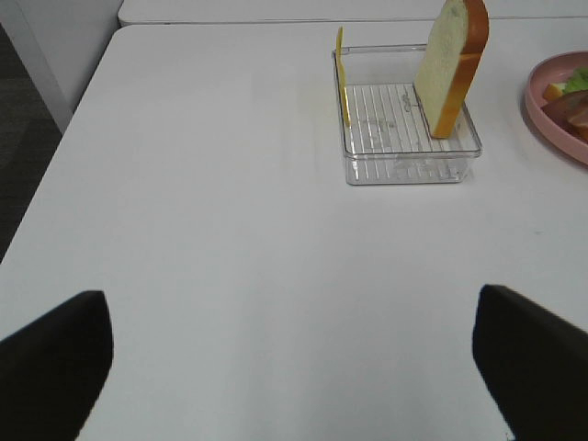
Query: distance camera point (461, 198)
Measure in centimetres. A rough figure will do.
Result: 46 centimetres
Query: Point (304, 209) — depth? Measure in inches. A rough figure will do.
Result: 18 inches
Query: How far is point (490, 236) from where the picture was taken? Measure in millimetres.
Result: 432 millimetres
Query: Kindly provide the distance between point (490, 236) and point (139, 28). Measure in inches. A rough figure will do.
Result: 22 inches
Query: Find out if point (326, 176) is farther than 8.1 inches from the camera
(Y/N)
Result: Y
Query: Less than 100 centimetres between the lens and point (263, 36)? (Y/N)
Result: Y
